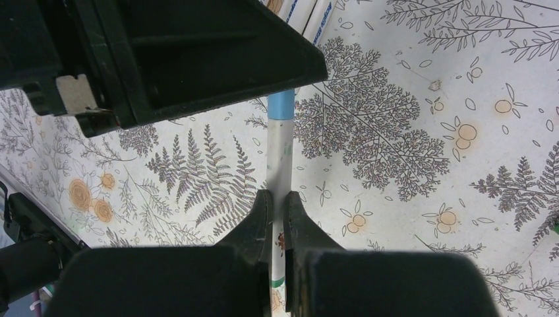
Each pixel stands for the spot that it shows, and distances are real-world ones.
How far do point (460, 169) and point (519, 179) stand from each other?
0.03 metres

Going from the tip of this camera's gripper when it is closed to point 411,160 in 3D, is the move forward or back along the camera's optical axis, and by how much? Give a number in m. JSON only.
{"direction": "forward", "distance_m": 0.050}

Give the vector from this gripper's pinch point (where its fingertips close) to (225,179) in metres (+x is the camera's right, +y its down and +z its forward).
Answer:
(-0.051, -0.002, 0.110)

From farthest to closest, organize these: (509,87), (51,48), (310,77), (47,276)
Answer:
(47,276) > (509,87) > (310,77) > (51,48)

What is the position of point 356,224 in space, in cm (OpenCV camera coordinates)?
(5.8, 4.9, 22.2)

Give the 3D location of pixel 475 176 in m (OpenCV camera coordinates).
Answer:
(0.128, 0.009, 0.187)

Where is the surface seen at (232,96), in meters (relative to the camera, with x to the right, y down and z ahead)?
(-0.018, -0.024, 0.105)

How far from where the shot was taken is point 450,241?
19.9cm

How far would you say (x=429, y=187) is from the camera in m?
0.20

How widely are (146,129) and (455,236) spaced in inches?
11.19

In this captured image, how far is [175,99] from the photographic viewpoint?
10.1 cm

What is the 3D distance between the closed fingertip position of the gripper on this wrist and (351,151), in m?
0.09

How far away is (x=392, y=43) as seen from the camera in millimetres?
192

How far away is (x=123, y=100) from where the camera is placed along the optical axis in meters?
0.08

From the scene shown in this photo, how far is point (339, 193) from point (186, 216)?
0.16 meters

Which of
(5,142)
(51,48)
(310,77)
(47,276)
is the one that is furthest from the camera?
(5,142)

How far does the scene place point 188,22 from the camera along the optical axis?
100 millimetres

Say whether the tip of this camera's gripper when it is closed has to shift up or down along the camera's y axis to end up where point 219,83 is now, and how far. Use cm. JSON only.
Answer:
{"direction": "up", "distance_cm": 4.8}

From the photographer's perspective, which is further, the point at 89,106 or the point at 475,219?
the point at 475,219

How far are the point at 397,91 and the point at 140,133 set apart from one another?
243mm

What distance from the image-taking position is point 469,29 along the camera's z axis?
175mm

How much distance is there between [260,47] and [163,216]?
0.779ft

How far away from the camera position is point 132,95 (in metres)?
0.08

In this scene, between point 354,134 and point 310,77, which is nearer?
point 310,77

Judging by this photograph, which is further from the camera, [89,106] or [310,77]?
[310,77]

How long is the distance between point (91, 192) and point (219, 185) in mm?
178

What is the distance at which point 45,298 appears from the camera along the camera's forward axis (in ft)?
1.33
